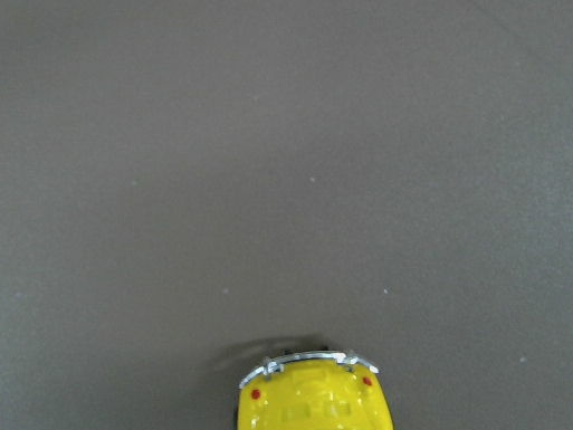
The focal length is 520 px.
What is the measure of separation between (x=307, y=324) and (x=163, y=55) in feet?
0.31

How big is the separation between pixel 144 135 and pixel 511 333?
5.26 inches

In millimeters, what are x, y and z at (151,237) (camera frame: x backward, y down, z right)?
(-157, 7, -42)

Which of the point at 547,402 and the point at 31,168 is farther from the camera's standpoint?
the point at 547,402

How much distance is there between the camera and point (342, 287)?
0.540ft

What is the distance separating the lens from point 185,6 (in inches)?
5.91

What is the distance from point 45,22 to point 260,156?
0.07m

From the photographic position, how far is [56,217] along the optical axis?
15.4cm

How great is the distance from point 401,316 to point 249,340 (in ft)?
0.16

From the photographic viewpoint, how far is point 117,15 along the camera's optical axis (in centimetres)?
14.9

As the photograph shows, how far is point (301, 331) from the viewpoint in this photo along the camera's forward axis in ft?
0.54

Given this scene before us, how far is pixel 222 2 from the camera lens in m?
0.15

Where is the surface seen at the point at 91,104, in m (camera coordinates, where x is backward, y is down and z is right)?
(-0.151, -0.033, -0.058)

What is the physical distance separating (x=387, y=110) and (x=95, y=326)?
0.11 metres

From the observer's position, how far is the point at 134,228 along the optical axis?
157 millimetres

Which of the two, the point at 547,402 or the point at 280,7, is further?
the point at 547,402

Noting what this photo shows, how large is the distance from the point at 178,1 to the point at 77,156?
0.05m

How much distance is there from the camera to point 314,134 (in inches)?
6.22

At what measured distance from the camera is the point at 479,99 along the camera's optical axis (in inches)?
6.34

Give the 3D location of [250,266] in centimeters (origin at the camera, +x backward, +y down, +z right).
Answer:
(-16.1, 1.6, -1.1)
